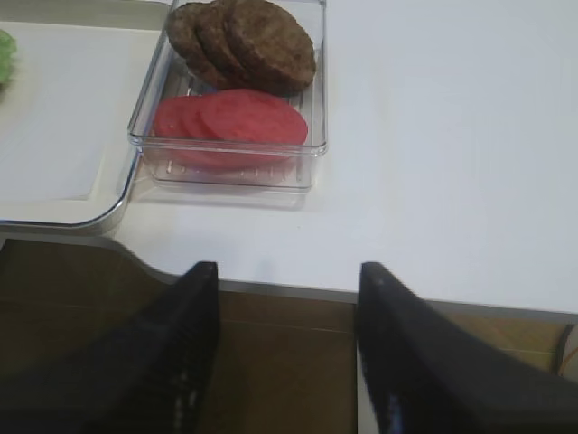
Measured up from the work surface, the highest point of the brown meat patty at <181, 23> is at 5.7cm.
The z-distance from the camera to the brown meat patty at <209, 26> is 34.7cm.
